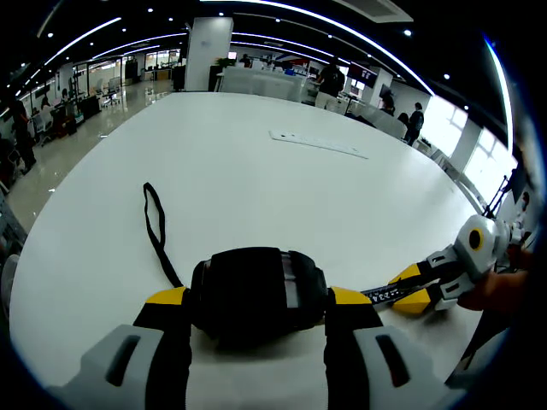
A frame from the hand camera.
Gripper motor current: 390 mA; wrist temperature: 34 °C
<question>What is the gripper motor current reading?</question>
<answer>The gripper motor current is 390 mA.</answer>
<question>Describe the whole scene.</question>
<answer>This is a fisheye view across a large white table in a bright, busy office. Yellow-tipped grippers are working with a black object near the front of the table. People, desks and windows can be seen in the background, under long curved-looking ceiling lights.</answer>
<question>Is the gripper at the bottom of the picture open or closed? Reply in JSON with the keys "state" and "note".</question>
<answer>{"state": "open", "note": "The fingers are apart, with a black object between them."}</answer>
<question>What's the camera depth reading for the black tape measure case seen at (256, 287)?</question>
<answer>That's 2.8 in.</answer>
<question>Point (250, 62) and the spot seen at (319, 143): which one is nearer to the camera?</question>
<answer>It's the spot seen at (319, 143).</answer>
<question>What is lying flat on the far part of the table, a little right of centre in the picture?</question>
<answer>It is a long, thin white strip with a few small marks on it.</answer>
